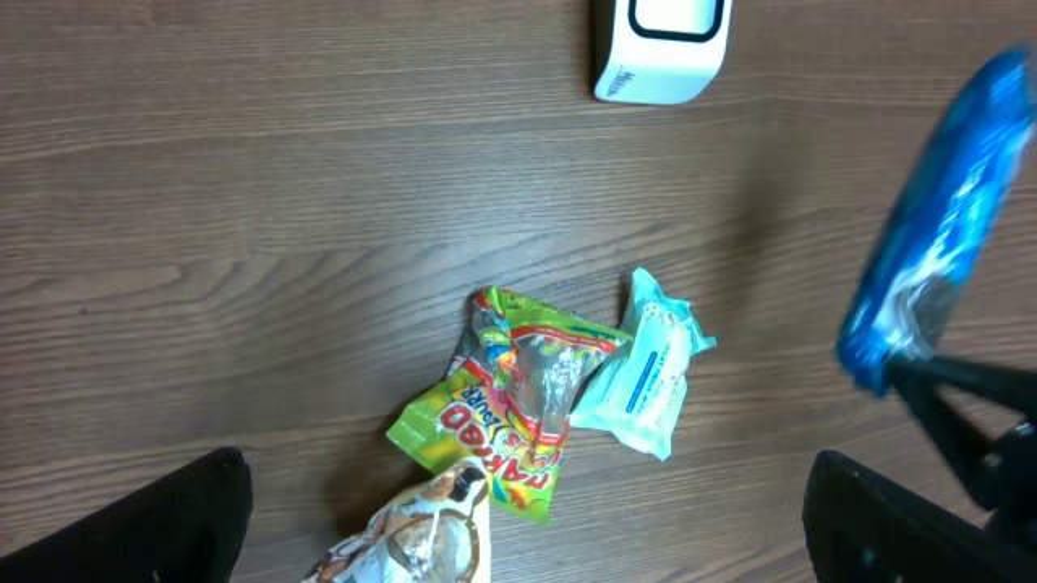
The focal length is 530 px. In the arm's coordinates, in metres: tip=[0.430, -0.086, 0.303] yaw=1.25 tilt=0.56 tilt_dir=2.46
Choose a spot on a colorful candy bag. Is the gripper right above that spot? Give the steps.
Colorful candy bag: at (491, 413)
Spot straight below the gripper: (432, 363)
Error right in the picture ≈ 0.039 m
Error up in the picture ≈ -0.032 m
Picture right, in the arm's axes = (cos(yaw), sin(yaw)) = (cos(1.25), sin(1.25)) = (0.315, 0.949)
Picture up, in the arm's axes = (-sin(yaw), cos(yaw)) = (-0.949, 0.315)
Move = error right × picture right + error up × picture up = 0.039 × (0.315, 0.949) + (-0.032) × (-0.949, 0.315) = (0.043, 0.027) m
Goal = tip + move = (0.430, -0.086) + (0.043, 0.027) = (0.473, -0.059) m
Distance to move = √(0.043² + 0.027²) = 0.051 m
Lined up (within 0.02 m)? 0.051 ≥ 0.02, so no
